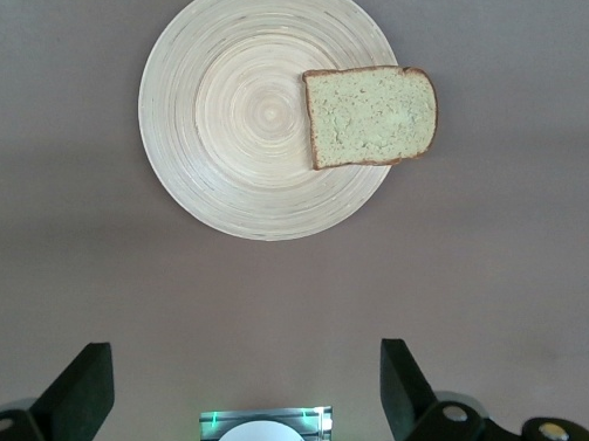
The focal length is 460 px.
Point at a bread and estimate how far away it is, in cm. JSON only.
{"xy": [374, 115], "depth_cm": 50.5}
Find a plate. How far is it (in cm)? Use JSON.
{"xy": [223, 114], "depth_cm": 54.0}
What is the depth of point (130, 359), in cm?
63.0
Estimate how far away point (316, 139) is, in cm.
53.1
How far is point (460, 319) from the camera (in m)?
0.64
